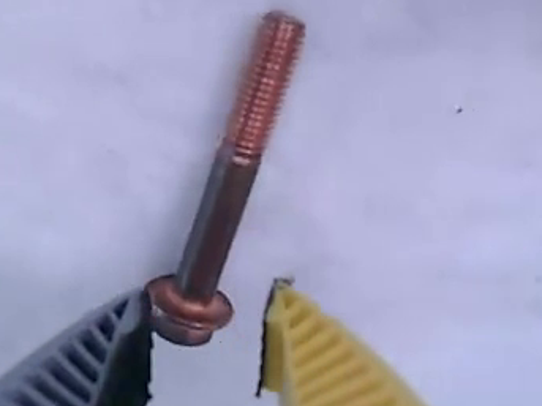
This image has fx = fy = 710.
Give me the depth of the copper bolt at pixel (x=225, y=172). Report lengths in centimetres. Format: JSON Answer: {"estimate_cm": 15.1}
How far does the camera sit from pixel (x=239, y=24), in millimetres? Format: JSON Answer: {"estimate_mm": 153}
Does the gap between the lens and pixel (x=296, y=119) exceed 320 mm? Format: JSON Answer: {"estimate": false}
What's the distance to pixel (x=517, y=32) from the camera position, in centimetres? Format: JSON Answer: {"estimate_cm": 16.4}
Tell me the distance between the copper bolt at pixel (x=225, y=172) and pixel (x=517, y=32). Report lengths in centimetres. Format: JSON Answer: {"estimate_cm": 7.2}
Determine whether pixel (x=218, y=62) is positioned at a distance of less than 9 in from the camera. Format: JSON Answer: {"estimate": true}
